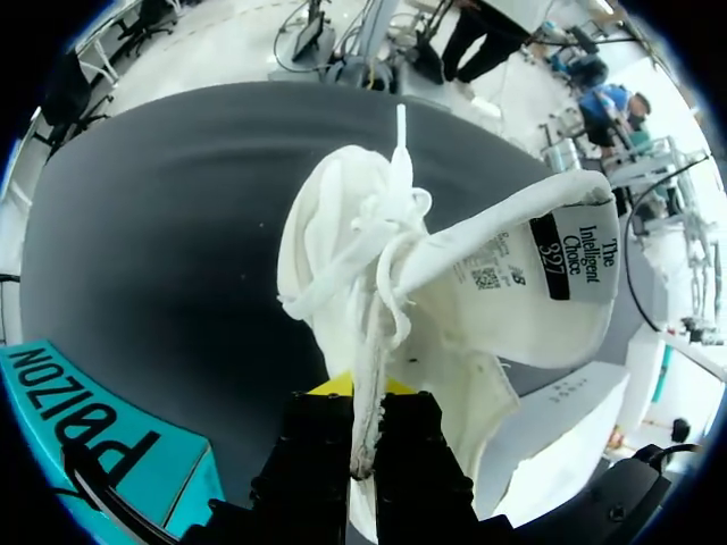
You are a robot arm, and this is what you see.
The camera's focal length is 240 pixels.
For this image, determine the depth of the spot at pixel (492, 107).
126.2 cm or so.
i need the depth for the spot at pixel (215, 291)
18.1 cm from the camera.
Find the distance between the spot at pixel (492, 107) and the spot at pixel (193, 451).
That's roughly 214.8 cm.
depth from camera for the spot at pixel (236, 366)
About 18.2 cm from the camera.
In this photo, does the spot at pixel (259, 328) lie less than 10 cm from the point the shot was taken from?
No.
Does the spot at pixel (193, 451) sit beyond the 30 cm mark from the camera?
No.
